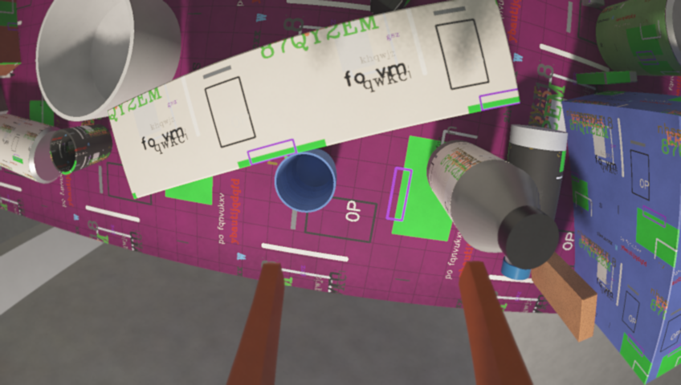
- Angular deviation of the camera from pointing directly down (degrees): 16
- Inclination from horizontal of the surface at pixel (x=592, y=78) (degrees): 90
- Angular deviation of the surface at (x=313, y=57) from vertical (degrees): 90
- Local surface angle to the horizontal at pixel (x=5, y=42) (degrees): 90
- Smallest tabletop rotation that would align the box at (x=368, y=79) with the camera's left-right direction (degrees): 14
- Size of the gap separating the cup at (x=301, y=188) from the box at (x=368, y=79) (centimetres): 0.7
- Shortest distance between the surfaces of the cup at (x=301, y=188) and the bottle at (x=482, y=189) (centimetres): 7.7
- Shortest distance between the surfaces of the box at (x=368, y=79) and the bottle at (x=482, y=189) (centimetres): 3.4
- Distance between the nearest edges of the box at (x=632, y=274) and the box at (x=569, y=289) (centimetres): 4.1
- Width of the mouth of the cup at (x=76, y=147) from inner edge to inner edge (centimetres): 4.1
